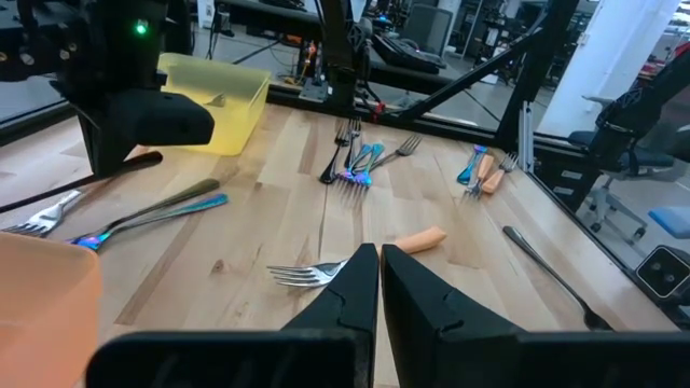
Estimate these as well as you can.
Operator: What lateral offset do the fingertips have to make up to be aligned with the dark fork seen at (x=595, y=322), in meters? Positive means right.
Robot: +0.222
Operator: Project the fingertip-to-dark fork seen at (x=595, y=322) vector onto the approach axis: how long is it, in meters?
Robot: 0.170
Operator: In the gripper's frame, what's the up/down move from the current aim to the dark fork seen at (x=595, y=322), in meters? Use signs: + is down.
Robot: +0.167
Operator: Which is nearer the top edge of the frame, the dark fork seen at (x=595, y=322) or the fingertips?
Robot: the fingertips
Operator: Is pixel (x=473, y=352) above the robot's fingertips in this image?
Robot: no
